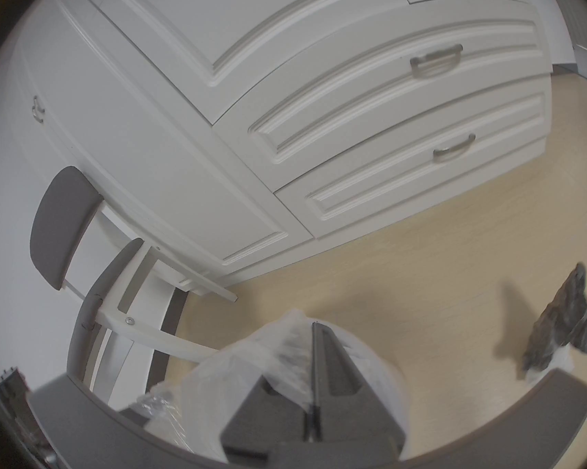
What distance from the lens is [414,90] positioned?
0.202m

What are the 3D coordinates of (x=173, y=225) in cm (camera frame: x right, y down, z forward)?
(-36.4, -2.8, 48.6)

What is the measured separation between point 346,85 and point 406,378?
0.517m

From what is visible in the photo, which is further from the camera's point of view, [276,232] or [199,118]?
[276,232]

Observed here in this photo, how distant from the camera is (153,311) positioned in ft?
2.665

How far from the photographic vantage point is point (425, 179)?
32.6 centimetres

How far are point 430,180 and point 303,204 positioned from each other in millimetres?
302

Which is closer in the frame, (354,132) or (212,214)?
(354,132)

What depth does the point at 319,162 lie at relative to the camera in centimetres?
32.5

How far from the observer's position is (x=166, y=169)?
0.349 m

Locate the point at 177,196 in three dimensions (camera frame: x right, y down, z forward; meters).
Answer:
(-0.297, -0.097, 0.406)

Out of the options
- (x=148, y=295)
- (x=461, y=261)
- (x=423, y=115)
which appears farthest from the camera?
(x=148, y=295)

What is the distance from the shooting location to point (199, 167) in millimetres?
347

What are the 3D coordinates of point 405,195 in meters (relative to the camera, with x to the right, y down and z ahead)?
(0.262, -0.092, 0.366)

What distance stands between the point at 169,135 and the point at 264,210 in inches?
10.64

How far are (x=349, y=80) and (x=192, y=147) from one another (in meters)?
0.312

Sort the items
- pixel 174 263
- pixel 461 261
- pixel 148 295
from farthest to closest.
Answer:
pixel 148 295 → pixel 174 263 → pixel 461 261

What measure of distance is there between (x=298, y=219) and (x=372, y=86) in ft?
1.057

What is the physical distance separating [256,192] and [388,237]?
14.02 inches

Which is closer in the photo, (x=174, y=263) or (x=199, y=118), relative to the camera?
(x=199, y=118)

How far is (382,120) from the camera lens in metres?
0.251

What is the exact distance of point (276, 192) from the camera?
38.8cm

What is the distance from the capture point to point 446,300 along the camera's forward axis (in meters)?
0.265
